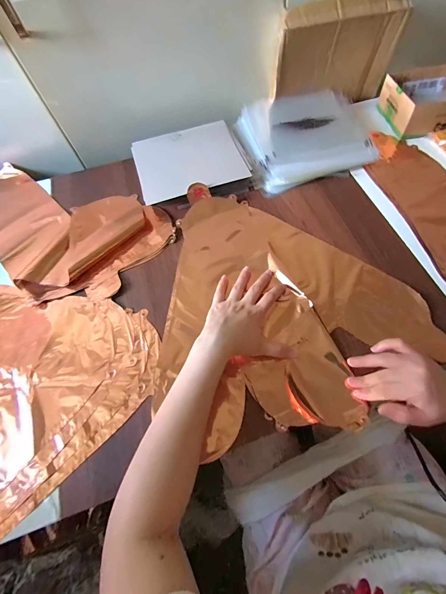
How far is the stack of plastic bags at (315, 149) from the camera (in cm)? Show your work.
Opposite edges: (249, 154), (359, 118)
Physical span ≈ 23.8 cm
Apparent span = √((359 - 249)² + (154 - 118)²) = 116 px
Focal length ≈ 290 px
Depth = focal length × physical span / apparent span = 290 × 23.8 / 116 = 59.5 cm
